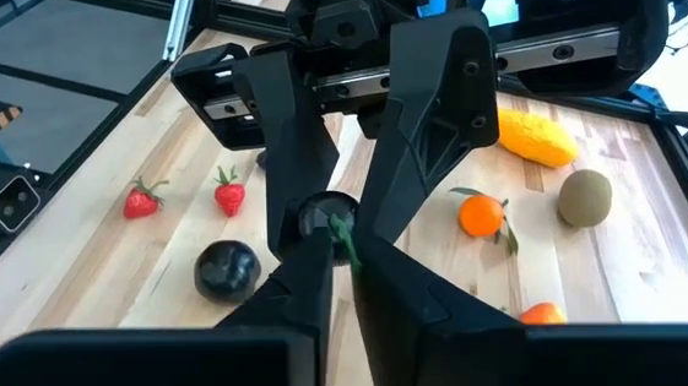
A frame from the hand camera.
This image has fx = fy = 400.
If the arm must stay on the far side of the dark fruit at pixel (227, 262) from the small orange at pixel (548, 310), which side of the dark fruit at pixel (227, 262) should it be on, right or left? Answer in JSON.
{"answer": "left"}
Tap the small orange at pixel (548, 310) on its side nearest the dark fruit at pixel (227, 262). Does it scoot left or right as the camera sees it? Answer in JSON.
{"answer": "right"}
